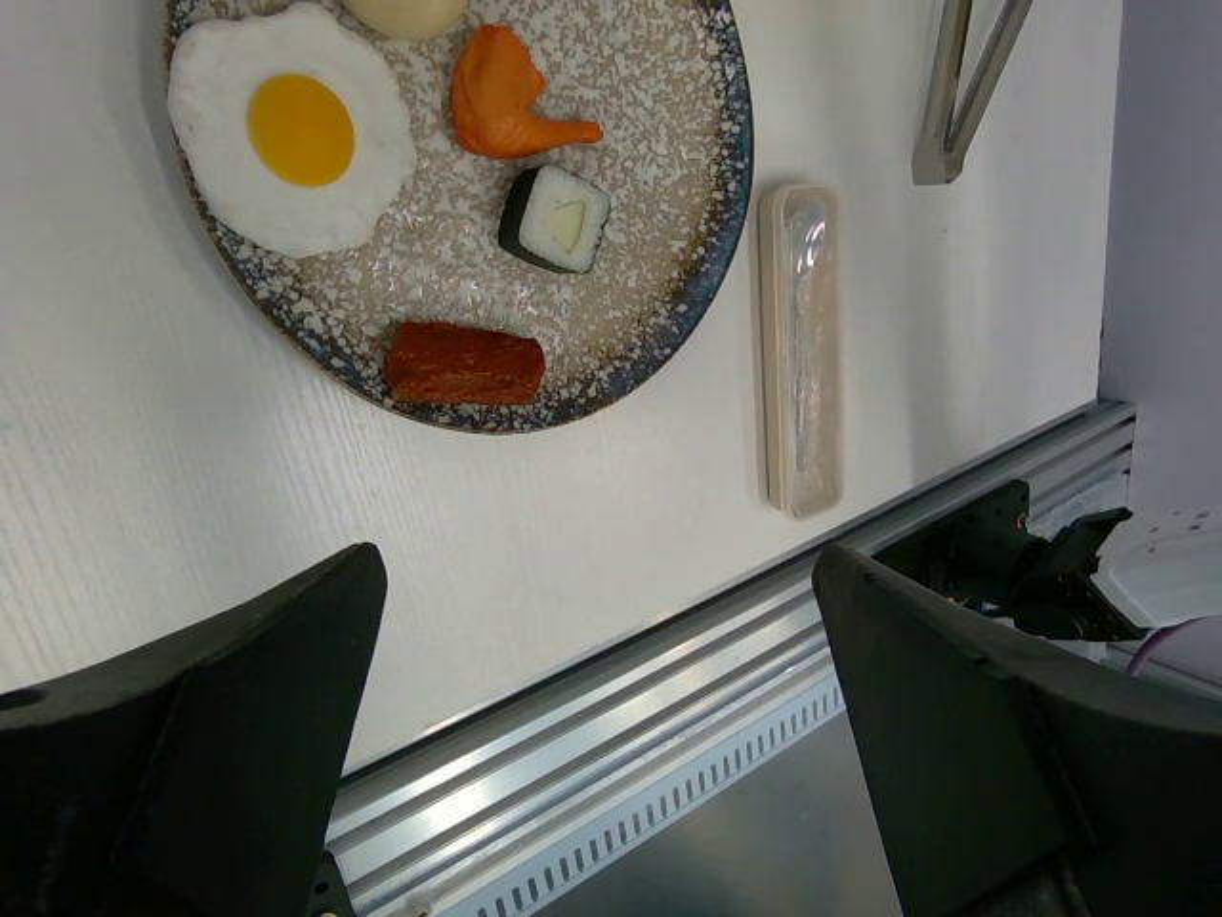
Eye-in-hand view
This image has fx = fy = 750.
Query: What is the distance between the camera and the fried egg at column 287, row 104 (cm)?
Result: Roughly 27.3 centimeters from the viewpoint.
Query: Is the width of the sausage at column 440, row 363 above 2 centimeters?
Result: yes
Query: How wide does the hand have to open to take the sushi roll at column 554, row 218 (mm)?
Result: I'd put it at 46 millimeters.
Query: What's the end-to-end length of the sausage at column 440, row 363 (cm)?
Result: It measures roughly 7.1 centimeters.
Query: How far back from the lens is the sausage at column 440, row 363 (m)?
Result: It's about 0.321 meters away.
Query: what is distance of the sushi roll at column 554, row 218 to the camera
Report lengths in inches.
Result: It's 13.1 inches away.
